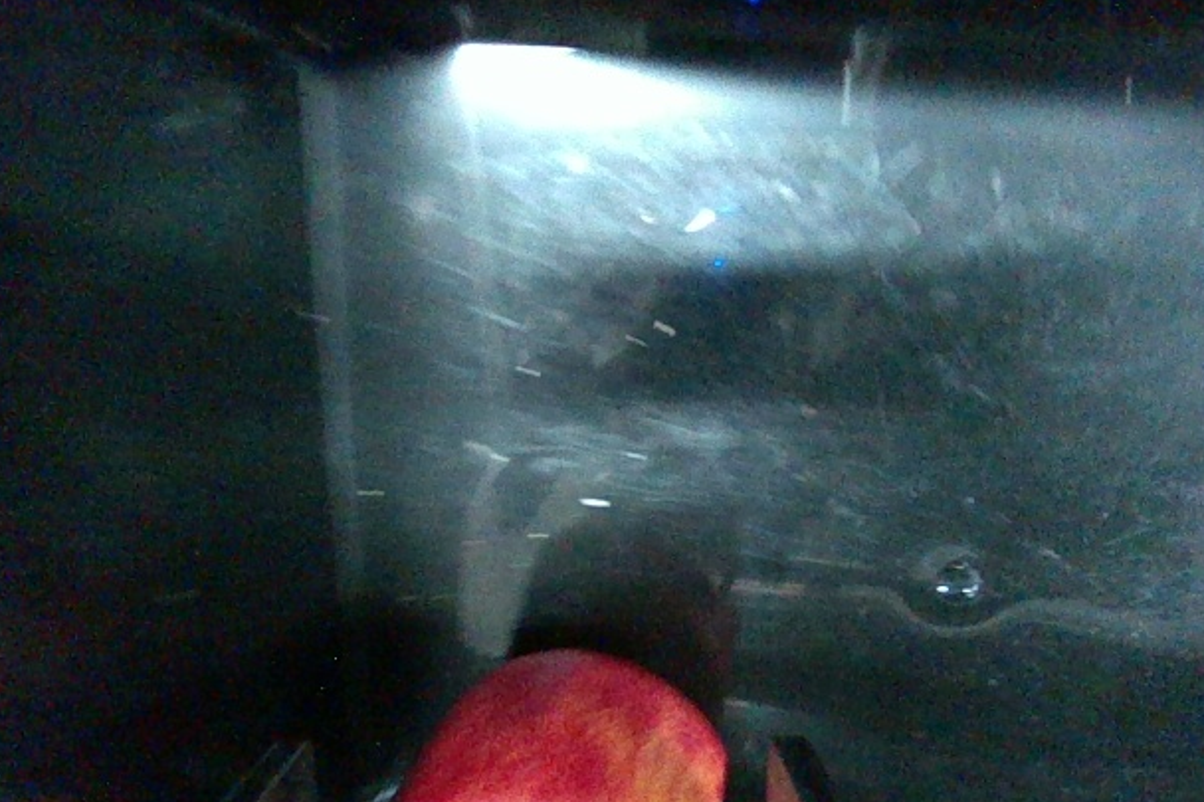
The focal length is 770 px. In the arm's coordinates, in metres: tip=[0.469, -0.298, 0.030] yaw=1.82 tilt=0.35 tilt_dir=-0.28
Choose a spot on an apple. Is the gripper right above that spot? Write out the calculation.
Apple: pixel (559, 767)
Where the gripper would land: (546, 756)
Offset right in the picture ≈ 0.006 m
Offset up in the picture ≈ 0.009 m
Picture right, in the arm's axes = (cos(yaw), sin(yaw)) = (cos(1.82), sin(1.82)) = (-0.247, 0.969)
Picture up, in the arm's axes = (-sin(yaw), cos(yaw)) = (-0.969, -0.247)
Move = offset right × picture right + offset up × picture up = 0.006 × (-0.247, 0.969) + 0.009 × (-0.969, -0.247) = (-0.010, 0.004) m
Target = tip + move = (0.469, -0.298) + (-0.010, 0.004) = (0.459, -0.294) m
Distance to move = √((-0.010)² + 0.004²) = 0.011 m
Lined up (within 0.02 m)? 0.011 < 0.02, so yes
